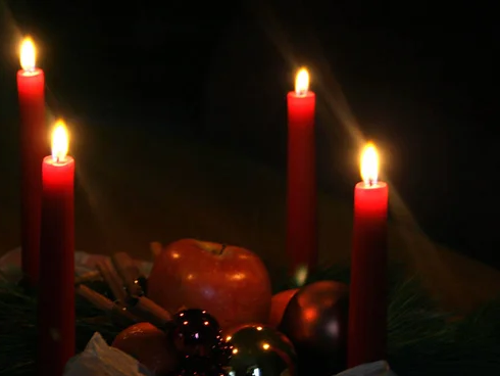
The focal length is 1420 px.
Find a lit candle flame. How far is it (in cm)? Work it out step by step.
Pixel: (369, 165)
Opposite edges: (369, 143), (369, 185)
Span in the image = 185 - 143 = 42 px
Physical span: about 2.7 cm
Depth = focal length * physical span / span in the image = 1420 * 2.7 / 42 = 91.3 cm
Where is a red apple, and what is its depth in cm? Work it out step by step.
Pixel: (211, 282)
Opposite edges: (152, 268), (271, 296)
Span in the image = sqrt((271 - 152)^2 + (296 - 268)^2) = 122 px
Physical span: about 8.4 cm
Depth = focal length * physical span / span in the image = 1420 * 8.4 / 122 = 97.8 cm
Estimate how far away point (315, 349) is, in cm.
93.1
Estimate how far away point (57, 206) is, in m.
0.881
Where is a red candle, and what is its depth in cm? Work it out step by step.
Pixel: (32, 156)
Opposite edges: (30, 40), (34, 285)
Span in the image = sqrt((34 - 30)^2 + (285 - 40)^2) = 245 px
Physical span: about 18.1 cm
Depth = focal length * physical span / span in the image = 1420 * 18.1 / 245 = 104.9 cm
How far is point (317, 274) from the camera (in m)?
1.083
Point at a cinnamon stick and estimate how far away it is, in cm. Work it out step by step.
Pixel: (105, 304)
Opposite edges: (77, 287), (136, 322)
Span in the image = sqrt((136 - 77)^2 + (322 - 287)^2) = 69 px
Physical span: about 4.8 cm
Depth = focal length * physical span / span in the image = 1420 * 4.8 / 69 = 98.8 cm
